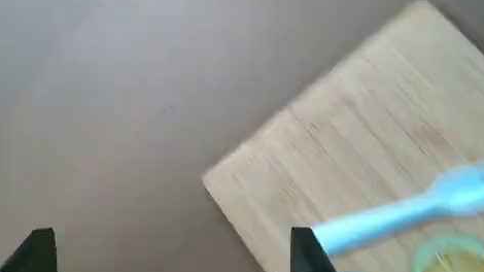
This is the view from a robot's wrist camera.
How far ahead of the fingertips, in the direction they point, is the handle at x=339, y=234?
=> 16.5 centimeters ahead.
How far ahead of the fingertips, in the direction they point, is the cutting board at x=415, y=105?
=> 15.6 centimeters ahead.
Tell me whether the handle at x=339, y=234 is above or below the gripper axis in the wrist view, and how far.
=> Jog 8.3 centimeters down.
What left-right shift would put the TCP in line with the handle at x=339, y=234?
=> Around 12.5 centimeters to the right.
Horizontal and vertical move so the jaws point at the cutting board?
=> Adjust 17.6 centimeters to the right and 2.6 centimeters up.
